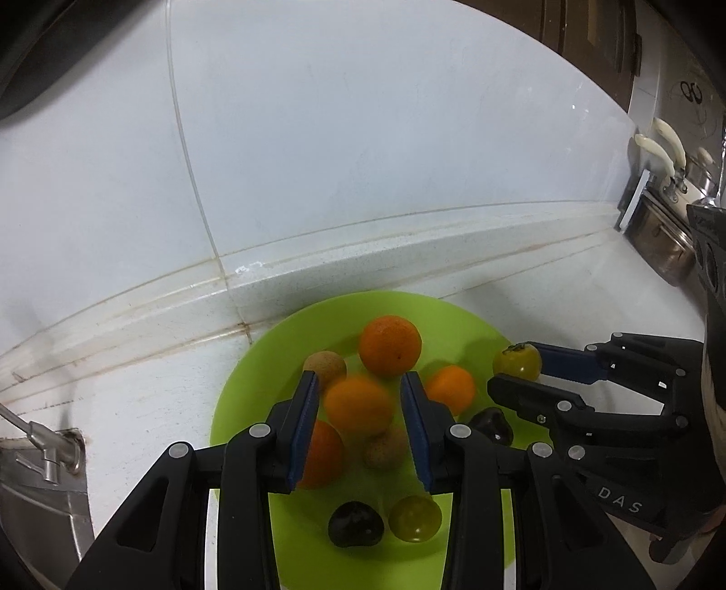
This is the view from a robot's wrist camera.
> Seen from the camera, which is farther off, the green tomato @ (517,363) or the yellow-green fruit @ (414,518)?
The green tomato.
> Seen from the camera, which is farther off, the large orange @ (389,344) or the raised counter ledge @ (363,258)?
The raised counter ledge.
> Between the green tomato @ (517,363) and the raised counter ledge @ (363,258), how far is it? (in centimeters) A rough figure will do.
14 cm.
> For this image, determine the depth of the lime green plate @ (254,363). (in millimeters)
173 mm.
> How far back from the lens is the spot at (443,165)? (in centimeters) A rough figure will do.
20 cm.
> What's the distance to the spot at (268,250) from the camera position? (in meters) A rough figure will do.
0.19 m.
